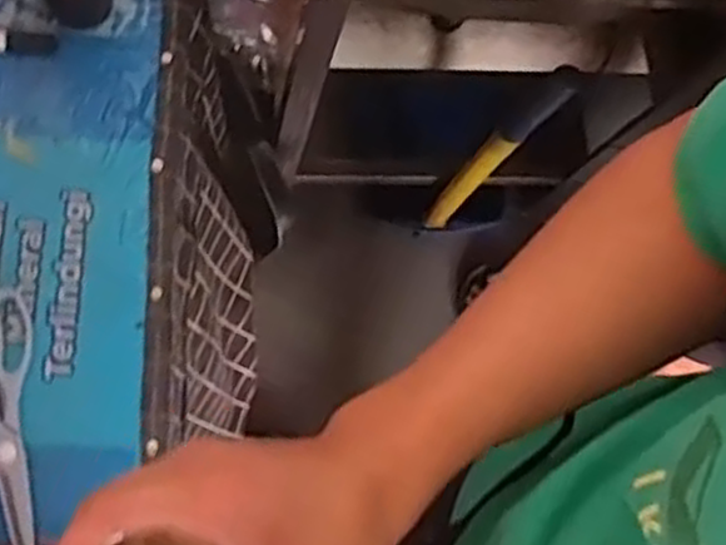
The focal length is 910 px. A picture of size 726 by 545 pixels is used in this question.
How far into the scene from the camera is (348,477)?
37.6 cm

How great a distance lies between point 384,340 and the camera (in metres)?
1.523

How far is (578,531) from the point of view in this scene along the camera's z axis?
1.260ft

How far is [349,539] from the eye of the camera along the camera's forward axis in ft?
1.194

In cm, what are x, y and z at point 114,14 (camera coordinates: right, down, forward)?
(-21.4, -22.2, 74.8)

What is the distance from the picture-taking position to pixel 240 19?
1.192 meters

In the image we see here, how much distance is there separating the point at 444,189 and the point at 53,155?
0.736 metres

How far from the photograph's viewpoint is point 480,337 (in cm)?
39.9

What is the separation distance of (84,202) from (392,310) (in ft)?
2.819

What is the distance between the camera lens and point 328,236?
57.18 inches

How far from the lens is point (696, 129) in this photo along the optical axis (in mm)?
401

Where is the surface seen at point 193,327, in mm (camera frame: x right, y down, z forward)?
(-164, 51, 866)

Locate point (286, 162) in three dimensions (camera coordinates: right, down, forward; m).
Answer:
(-0.108, -0.151, 1.230)

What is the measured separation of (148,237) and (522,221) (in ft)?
2.878

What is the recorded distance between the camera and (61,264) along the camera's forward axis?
0.700 meters
